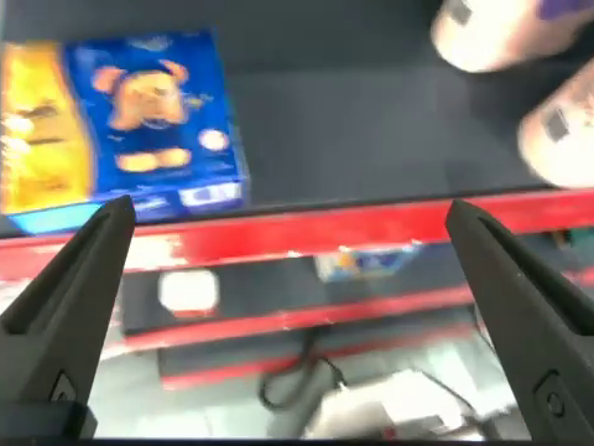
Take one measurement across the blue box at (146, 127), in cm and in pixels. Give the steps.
Physical size ~ 15.5 cm
Edge pixels: (1, 141), (231, 119)
Size in pixels = sqrt((231 - 1)**2 + (141 - 119)**2) = 231 px
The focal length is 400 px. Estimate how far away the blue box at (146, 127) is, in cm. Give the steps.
Distance from the camera = focal length * physical size / size in pixels = 400 * 15.5 / 231 = 26.8 cm
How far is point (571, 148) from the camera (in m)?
0.309
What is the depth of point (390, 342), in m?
1.123
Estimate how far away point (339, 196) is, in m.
0.322
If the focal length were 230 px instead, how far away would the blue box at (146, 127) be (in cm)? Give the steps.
Distance from the camera = focal length * physical size / size in pixels = 230 * 15.5 / 231 = 15.4 cm
